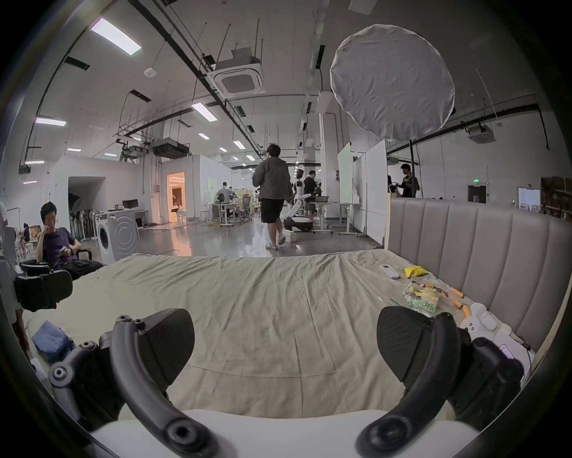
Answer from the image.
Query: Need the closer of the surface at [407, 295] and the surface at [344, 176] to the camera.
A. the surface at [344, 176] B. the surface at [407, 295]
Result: B
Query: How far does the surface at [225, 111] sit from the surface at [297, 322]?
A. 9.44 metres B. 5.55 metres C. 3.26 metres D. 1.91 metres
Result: B
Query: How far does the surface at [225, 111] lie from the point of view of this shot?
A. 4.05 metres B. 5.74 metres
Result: A
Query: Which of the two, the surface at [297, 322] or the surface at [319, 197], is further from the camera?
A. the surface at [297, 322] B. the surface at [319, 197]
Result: B
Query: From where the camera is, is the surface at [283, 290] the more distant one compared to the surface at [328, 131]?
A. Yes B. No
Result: B
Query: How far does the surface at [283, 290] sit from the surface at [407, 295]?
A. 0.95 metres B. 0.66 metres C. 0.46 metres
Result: C
